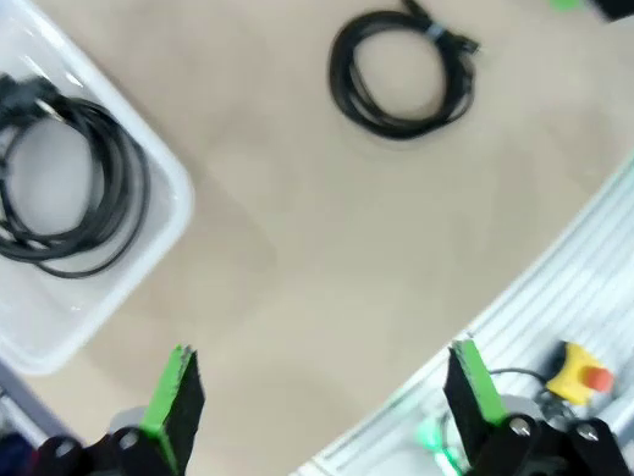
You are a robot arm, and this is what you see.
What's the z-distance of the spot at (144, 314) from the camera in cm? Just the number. 40.2
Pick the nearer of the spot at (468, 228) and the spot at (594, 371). spot at (468, 228)
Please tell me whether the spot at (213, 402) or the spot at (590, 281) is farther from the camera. spot at (590, 281)
